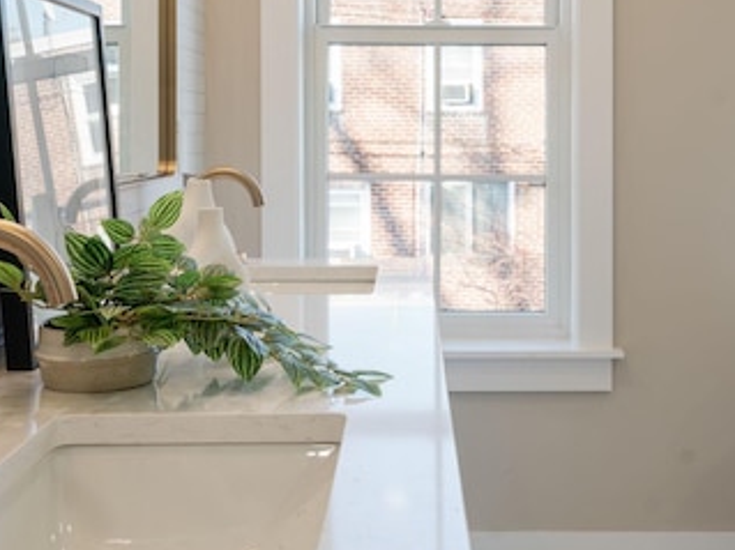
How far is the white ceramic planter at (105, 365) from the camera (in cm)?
120.2
